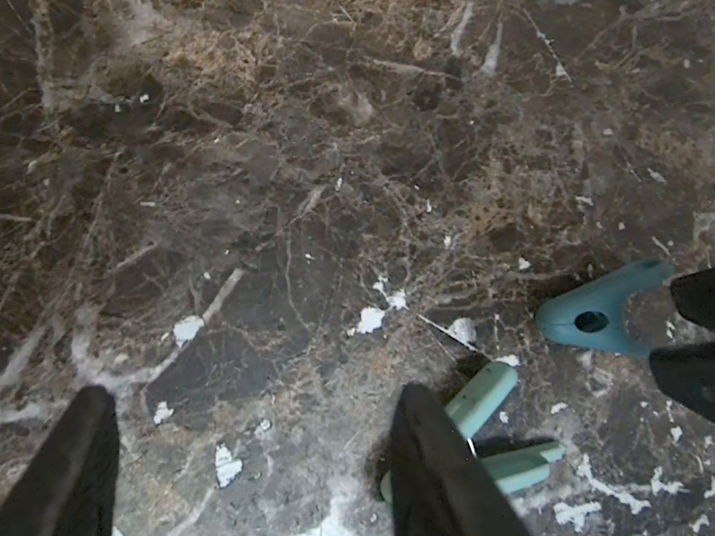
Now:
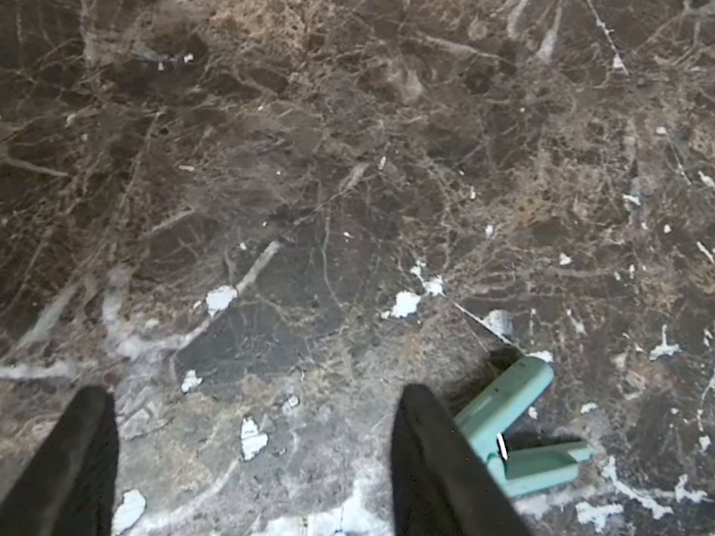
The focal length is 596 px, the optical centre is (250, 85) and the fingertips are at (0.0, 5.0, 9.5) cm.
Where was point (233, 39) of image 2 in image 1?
[186, 77]
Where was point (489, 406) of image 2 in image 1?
[458, 413]
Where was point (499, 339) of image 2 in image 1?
[465, 346]
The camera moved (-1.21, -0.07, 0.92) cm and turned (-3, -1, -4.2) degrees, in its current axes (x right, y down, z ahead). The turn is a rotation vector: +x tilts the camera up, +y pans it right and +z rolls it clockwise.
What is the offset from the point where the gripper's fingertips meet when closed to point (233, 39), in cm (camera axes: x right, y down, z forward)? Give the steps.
Same point in image 1: (186, 77)
Lens distortion: small
Without the rotation = (186, 77) rotated by (3, 1, 4.2) degrees = (198, 42)
Disparity in x = 198 - 233 = -35 px
Pixels from centre = 198 - 250 = -52 px
Depth = (focal length * move right - pixels from centre * move ahead) / disparity = (596 * (-1.21) - (-52) * 0.92) / (-35) = (-721.16 - (-47.84)) / (-35) = -673.32 / (-35) = 19.2 cm
Right of the camera = (x - centre x) * depth / focal length = (233 - 250) * 19.2 / 596 = -0.5 cm
Down from the camera = (y - centre y) * depth / focal length = (39 - 85) * 19.2 / 596 = -1.5 cm
Offset = (right, down, depth) - fingertips = (-0.5, -1.5, 19.2) - (0.0, 5.0, 9.5) = (-0.5, -6.5, 9.7) cm
Between the fingers? no
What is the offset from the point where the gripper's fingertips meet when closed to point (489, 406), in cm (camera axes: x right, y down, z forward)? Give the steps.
Same point in image 1: (458, 413)
Lens distortion: small
Without the rotation = (458, 413) rotated by (3, 1, 4.2) degrees = (441, 389)
Disparity in x = 441 - 489 = -48 px
Pixels from centre = 441 - 250 = 191 px
Depth = (focal length * move right - pixels from centre * move ahead) / disparity = (596 * (-1.21) - 191 * 0.92) / (-48) = (-721.16 - 175.72) / (-48) = -896.88 / (-48) = 18.7 cm
Right of the camera: about 7.5 cm
Down from the camera: about 9.5 cm
Offset = (right, down, depth) - fingertips = (7.5, 9.5, 18.7) - (0.0, 5.0, 9.5) = (7.5, 4.5, 9.2) cm
Between the fingers? no
